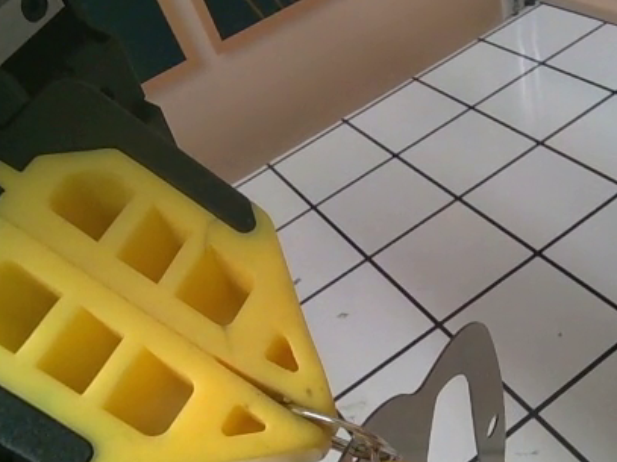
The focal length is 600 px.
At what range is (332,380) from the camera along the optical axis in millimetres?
436

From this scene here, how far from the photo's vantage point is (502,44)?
2.300 feet

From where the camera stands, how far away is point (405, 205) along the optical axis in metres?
0.552

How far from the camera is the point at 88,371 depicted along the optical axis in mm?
96

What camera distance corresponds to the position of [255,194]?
25.19 inches

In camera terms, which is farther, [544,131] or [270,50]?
[270,50]

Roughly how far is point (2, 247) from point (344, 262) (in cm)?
43.8

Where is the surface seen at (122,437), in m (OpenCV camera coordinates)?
(-0.027, 0.030, 0.088)

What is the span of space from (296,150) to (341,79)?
0.425ft

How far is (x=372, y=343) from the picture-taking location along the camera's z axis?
1.475 feet

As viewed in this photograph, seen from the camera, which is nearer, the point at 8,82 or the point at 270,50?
the point at 8,82

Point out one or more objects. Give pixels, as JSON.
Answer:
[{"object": "flat silvery blade", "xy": [475, 402]}, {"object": "keyring", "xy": [335, 424]}]

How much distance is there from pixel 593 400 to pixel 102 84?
34.3 centimetres

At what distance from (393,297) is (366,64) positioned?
1.239 feet

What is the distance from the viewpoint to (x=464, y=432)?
37.2 cm

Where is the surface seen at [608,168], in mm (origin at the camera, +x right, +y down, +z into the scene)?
(260, -54, 501)

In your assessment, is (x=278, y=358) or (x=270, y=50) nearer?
(x=278, y=358)

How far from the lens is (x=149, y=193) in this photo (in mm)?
103
